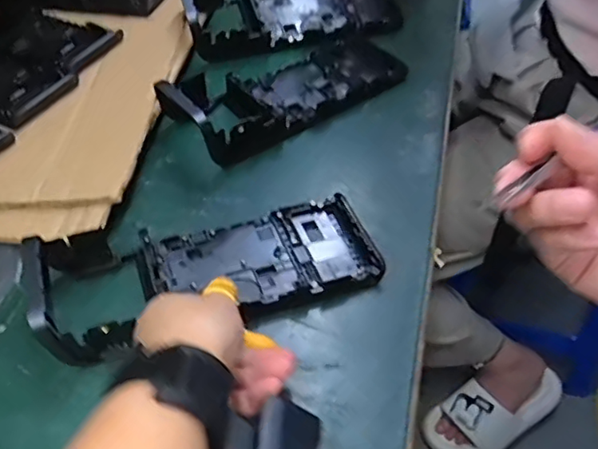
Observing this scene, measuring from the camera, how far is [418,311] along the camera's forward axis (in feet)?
1.205

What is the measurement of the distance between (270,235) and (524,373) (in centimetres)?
73.5

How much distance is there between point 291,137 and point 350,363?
0.684 feet

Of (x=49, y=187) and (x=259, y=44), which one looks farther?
(x=259, y=44)

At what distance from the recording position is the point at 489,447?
3.367ft

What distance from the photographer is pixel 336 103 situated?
1.620 feet

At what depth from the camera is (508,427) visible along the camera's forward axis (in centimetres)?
102.2

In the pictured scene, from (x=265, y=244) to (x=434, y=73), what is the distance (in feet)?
0.863

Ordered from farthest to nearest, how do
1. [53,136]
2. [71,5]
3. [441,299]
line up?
1. [441,299]
2. [71,5]
3. [53,136]

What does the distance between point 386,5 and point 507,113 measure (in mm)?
271

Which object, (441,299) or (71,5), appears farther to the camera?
(441,299)

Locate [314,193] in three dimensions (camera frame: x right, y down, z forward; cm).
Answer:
(1.0, -2.3, 43.8)

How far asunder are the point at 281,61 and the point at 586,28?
0.386 m

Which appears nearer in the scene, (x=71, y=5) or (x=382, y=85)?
(x=382, y=85)

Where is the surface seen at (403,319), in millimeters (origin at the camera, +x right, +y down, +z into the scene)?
(63, 59, 366)

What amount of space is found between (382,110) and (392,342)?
22.5cm

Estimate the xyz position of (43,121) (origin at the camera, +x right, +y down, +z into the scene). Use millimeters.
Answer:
(-213, -86, 453)

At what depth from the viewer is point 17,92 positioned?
48.5 centimetres

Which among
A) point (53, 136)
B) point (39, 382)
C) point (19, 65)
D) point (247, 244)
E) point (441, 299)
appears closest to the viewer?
point (39, 382)

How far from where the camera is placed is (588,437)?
1.031 metres

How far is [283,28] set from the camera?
1.903 ft

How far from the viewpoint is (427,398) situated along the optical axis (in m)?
1.044

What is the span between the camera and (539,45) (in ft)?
2.594
